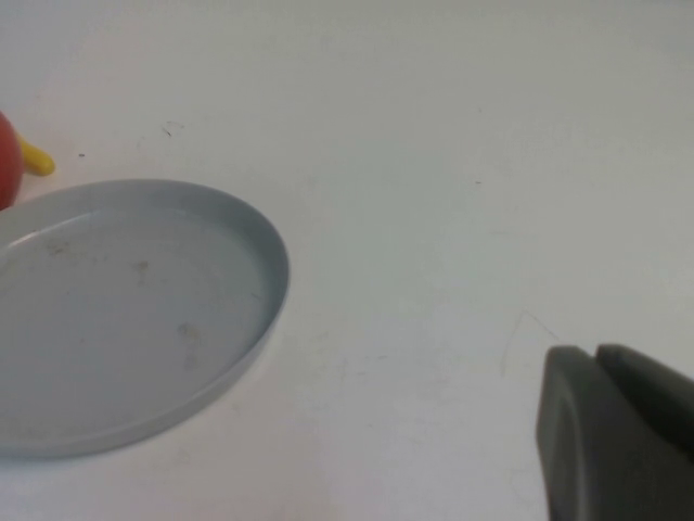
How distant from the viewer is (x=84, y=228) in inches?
15.36

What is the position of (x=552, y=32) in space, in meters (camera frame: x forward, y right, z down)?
(0.643, 0.201, -0.235)

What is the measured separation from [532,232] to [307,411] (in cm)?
18.4

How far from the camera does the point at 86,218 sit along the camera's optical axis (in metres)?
0.396

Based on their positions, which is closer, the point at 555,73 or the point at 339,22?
the point at 555,73

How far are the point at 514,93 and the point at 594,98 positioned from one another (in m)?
0.063

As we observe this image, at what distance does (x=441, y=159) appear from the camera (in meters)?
0.458

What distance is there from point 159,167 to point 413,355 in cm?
23.5

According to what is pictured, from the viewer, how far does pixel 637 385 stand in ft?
0.324

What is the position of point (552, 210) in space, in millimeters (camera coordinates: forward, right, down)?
(411, 129, -40)

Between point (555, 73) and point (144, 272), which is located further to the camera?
point (555, 73)

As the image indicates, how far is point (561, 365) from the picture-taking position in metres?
0.109

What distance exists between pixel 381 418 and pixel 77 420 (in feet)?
0.428

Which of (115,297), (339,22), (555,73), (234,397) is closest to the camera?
(234,397)

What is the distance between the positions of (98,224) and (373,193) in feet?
0.556

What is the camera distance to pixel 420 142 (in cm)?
47.6

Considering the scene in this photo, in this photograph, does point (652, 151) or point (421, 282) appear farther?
point (652, 151)

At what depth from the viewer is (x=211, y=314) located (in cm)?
33.5

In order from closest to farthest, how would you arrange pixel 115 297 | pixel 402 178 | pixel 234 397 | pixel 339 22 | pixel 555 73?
pixel 234 397 < pixel 115 297 < pixel 402 178 < pixel 555 73 < pixel 339 22

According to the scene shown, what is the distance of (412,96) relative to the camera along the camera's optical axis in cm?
53.5

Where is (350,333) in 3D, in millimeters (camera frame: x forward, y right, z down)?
(328, 3, 30)

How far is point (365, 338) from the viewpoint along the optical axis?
326mm

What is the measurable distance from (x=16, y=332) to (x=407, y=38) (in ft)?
1.490
